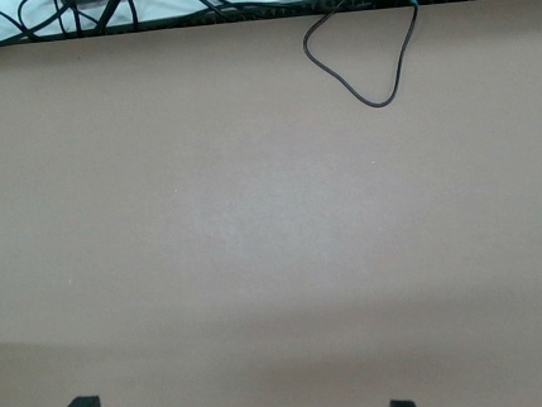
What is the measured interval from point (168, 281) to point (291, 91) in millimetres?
273

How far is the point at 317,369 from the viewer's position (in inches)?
22.33

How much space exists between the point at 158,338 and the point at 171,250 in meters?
0.106

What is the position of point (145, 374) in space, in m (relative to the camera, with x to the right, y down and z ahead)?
(-0.151, 0.207, 0.582)

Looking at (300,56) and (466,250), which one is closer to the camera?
(466,250)

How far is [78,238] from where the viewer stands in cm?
60.4

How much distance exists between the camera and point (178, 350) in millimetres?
581

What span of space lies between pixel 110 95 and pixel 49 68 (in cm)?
8.6

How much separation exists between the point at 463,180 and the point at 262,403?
1.172 feet

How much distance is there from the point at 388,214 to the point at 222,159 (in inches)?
8.23

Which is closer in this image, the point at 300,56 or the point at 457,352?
the point at 457,352

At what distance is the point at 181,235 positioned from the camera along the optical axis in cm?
59.4

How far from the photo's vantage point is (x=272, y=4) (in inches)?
23.81

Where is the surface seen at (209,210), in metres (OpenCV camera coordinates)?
(-0.074, 0.009, 0.594)

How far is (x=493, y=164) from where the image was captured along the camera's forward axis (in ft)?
1.884

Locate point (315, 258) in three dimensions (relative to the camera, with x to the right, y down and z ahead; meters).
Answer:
(0.053, 0.066, 0.580)

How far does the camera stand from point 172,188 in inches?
23.63

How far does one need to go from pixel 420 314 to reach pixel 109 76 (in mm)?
476

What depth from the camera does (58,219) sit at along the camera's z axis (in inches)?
23.94

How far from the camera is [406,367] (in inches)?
22.05

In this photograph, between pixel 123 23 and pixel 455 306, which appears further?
pixel 123 23
